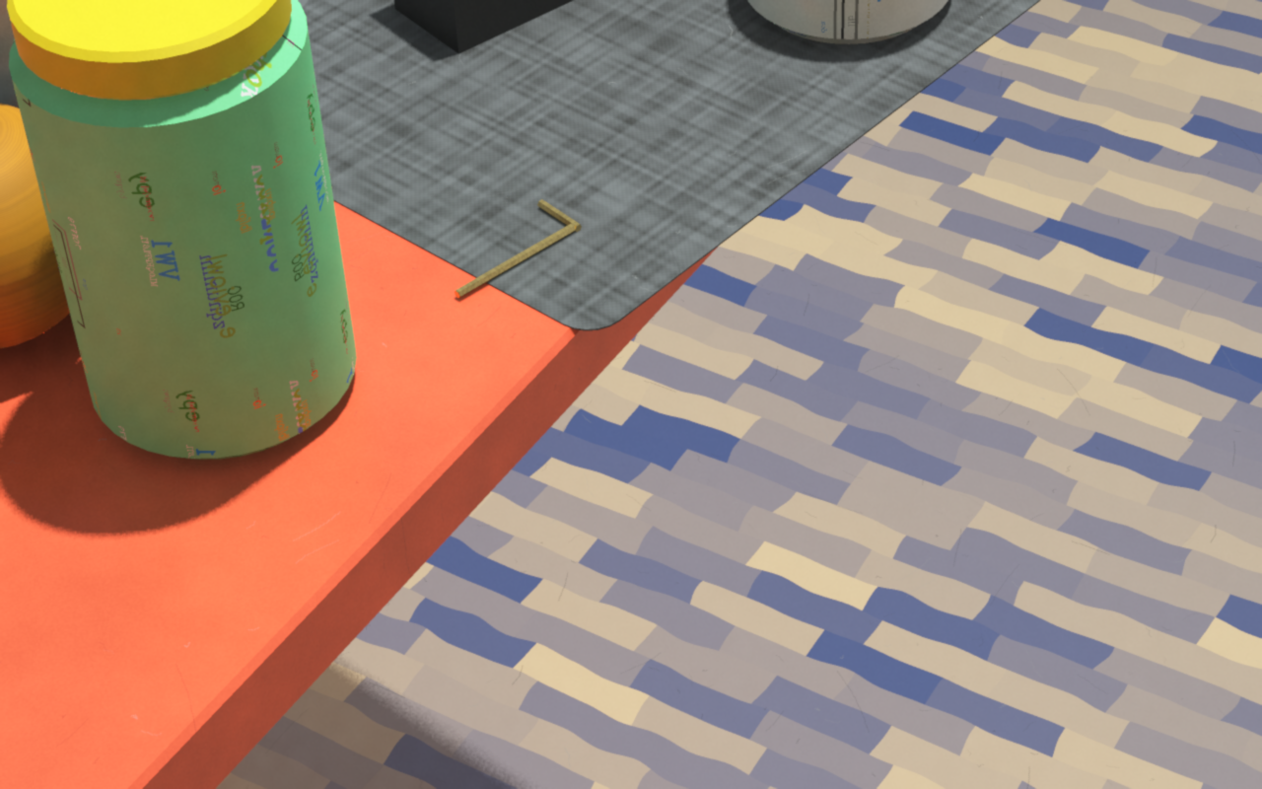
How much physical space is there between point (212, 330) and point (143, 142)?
6.6 cm

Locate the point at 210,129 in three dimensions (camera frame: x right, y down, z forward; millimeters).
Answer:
(-110, -69, 645)

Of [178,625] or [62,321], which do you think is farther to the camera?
[62,321]

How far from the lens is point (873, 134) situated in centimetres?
215.5

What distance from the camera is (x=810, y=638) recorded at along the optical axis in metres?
1.711

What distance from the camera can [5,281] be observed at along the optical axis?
0.726 meters

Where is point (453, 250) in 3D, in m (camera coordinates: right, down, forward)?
(-0.058, -0.047, 0.795)

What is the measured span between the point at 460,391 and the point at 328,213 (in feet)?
0.244

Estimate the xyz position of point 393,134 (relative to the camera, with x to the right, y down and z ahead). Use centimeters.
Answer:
(-8.1, -8.9, 84.4)

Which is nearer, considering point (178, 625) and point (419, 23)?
point (178, 625)

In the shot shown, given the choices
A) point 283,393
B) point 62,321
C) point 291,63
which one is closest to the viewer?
point 291,63

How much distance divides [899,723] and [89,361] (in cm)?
102.2

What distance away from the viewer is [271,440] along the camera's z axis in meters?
0.719

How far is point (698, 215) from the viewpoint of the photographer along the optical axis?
803 mm

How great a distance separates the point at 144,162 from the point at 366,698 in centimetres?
107.5

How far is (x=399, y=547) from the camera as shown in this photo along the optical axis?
712mm

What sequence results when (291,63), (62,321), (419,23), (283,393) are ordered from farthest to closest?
1. (419,23)
2. (62,321)
3. (283,393)
4. (291,63)

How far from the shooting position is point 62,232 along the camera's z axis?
0.679 meters

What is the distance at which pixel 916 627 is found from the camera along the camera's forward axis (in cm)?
171.5

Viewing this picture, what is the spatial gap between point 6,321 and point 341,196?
0.130 metres

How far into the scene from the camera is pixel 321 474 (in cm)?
71.8

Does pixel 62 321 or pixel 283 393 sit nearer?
pixel 283 393

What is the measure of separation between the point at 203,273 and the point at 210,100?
0.176ft
